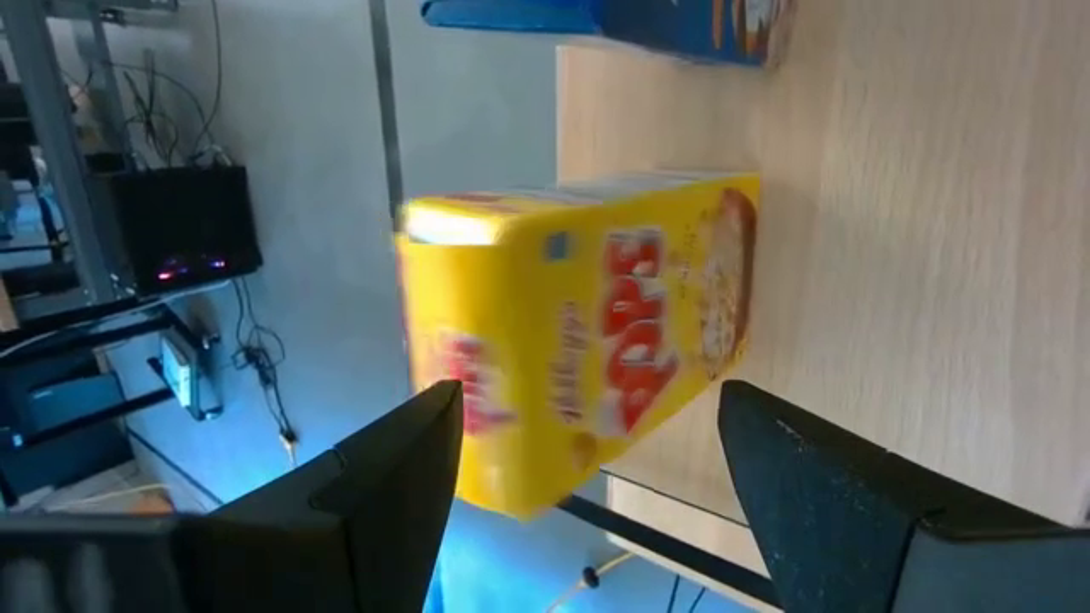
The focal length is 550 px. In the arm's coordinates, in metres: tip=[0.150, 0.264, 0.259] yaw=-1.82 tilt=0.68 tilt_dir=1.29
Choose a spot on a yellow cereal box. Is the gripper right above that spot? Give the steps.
Yellow cereal box: at (576, 281)
Spot straight below the gripper: (785, 280)
Offset right in the image ≈ -0.017 m
Offset up in the image ≈ 0.019 m
Image right, in the arm's axes = (cos(yaw), sin(yaw)) = (cos(-1.82), sin(-1.82)) = (-0.247, -0.969)
Image up, in the arm's axes = (-sin(yaw), cos(yaw)) = (0.969, -0.247)
Move = offset right × image right + offset up × image up = -0.017 × (-0.247, -0.969) + 0.019 × (0.969, -0.247) = (0.023, 0.012) m
Goal = tip + move = (0.150, 0.264) + (0.023, 0.012) = (0.173, 0.276) m
Length of the move = √(0.023² + 0.012²) = 0.026 m
Lined up (within 0.02 m)? 0.026 ≥ 0.02, so no
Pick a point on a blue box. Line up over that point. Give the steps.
Blue box: at (687, 28)
Spot straight below the gripper: (785, 280)
Offset right in the image ≈ -0.006 m
Offset up in the image ≈ 0.073 m
Image right, in the arm's axes = (cos(yaw), sin(yaw)) = (cos(-1.82), sin(-1.82)) = (-0.247, -0.969)
Image up, in the arm's axes = (-sin(yaw), cos(yaw)) = (0.969, -0.247)
Move = offset right × image right + offset up × image up = -0.006 × (-0.247, -0.969) + 0.073 × (0.969, -0.247) = (0.072, -0.012) m
Goal = tip + move = (0.150, 0.264) + (0.072, -0.012) = (0.222, 0.252) m
Length of the move = √(0.072² + (-0.012)²) = 0.073 m
Lined up already (within 0.02 m)? 0.073 ≥ 0.02, so no
